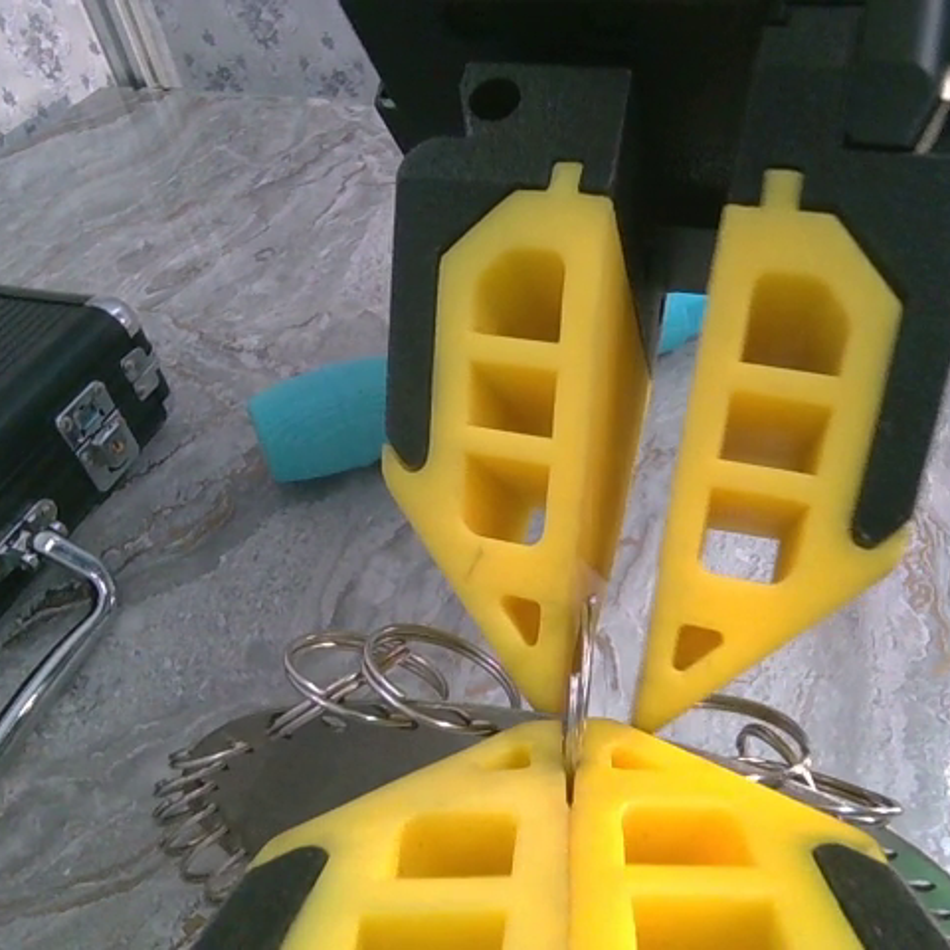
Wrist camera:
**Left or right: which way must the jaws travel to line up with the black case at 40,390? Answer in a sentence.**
The side of the gripper that the black case at 40,390 is on is the left.

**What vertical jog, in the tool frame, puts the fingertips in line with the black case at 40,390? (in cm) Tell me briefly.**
You'd move 2.3 cm down.

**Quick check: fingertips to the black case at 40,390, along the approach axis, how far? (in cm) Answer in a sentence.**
In the gripper's forward direction, the gap from the tips to the black case at 40,390 measures 20.0 cm.

